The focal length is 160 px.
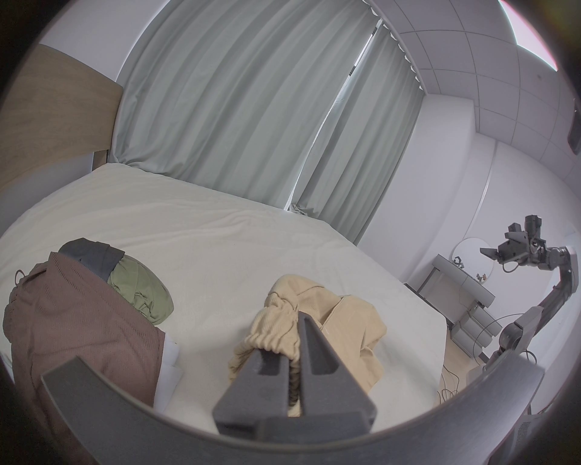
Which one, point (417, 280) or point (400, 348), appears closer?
point (400, 348)

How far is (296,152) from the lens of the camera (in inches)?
47.15

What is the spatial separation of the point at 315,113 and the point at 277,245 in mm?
1140

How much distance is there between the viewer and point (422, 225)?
5.394 ft

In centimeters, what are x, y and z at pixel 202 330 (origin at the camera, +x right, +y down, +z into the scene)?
(-15.4, 17.2, 22.7)

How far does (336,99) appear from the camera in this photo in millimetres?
1079

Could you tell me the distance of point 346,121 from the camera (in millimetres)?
1183

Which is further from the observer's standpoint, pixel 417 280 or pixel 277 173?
pixel 417 280

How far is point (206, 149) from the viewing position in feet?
2.98

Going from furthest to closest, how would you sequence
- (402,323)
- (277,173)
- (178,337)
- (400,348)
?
(277,173)
(402,323)
(400,348)
(178,337)

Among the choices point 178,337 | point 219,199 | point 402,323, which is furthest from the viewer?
point 219,199

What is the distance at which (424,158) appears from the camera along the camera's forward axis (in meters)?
1.58

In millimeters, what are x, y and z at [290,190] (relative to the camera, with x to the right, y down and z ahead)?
(7, -375, 1376)

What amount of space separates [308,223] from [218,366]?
118.9cm

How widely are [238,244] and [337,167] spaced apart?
4.230 feet

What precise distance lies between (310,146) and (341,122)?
392mm

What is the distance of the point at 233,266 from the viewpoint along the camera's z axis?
421 millimetres

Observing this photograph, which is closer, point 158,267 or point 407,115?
point 158,267

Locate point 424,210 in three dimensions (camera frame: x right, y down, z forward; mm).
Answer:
(1719, -282, 1625)

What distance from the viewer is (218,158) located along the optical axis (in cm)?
97.2

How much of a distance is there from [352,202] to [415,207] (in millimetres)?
898

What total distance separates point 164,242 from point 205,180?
79.8cm

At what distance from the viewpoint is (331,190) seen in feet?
5.11
